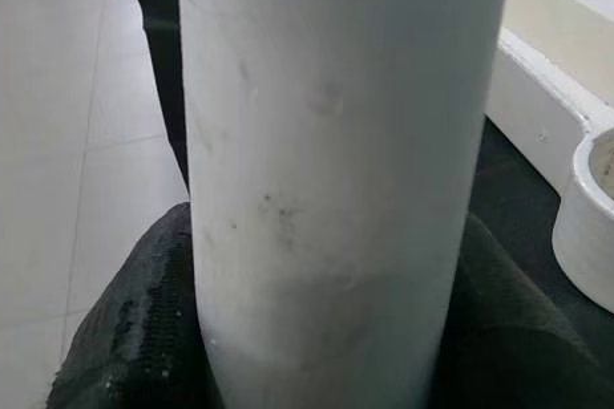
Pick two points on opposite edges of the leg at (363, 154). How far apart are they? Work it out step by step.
Real size ~ 3.2 cm
Edge pixels: (188, 154), (477, 154)
Size in pixels = 477 - 188 = 289 px
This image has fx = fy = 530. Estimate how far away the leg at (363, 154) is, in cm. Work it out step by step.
Depth = focal length * real size / size in pixels = 530 * 3.2 / 289 = 5.9 cm
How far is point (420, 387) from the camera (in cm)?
6.1
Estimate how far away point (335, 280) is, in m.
0.053
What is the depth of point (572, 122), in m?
0.238
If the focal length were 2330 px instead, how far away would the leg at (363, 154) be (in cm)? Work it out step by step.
Depth = focal length * real size / size in pixels = 2330 * 3.2 / 289 = 25.8 cm
